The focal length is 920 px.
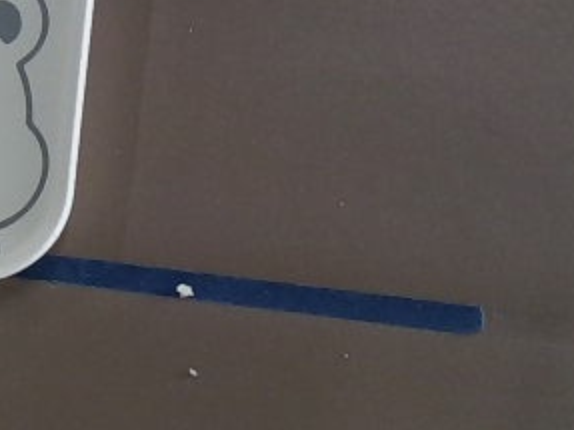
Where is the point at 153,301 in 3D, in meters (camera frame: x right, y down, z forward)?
(-0.047, 0.030, 0.319)

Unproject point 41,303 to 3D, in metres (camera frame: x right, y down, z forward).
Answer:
(-0.087, 0.031, 0.319)

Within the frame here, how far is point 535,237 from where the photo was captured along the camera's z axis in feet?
1.048

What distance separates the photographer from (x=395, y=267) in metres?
0.319

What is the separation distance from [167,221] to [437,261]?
0.306ft

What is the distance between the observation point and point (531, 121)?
324 mm

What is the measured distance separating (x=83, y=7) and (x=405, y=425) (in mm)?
183

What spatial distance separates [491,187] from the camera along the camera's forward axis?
1.055 ft

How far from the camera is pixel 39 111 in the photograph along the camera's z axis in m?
0.325

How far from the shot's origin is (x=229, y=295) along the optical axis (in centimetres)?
31.9

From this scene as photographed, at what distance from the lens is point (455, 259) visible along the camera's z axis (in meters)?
0.319

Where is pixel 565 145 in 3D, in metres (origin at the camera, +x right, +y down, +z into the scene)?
(0.092, -0.023, 0.323)

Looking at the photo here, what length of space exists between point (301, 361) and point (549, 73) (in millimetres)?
128

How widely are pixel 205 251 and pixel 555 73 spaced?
5.21 inches

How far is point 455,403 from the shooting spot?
0.314 m

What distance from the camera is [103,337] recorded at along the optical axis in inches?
12.51

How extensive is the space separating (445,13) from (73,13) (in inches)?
5.11

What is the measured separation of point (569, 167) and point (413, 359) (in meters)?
0.083
